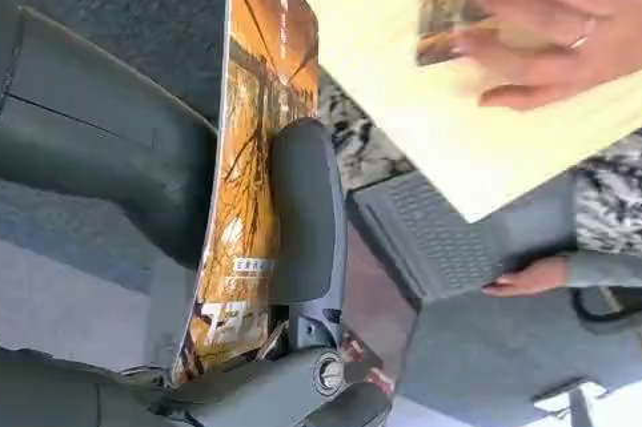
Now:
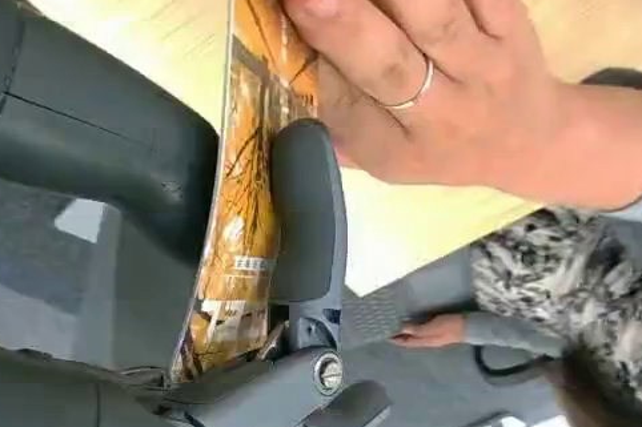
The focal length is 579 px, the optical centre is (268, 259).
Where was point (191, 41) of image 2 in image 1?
out of view
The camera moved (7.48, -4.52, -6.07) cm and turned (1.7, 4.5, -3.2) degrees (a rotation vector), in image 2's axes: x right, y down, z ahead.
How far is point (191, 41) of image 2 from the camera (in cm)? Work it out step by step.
Same point in image 1: out of view, so can't triangulate
Depth ~ 32.5 cm
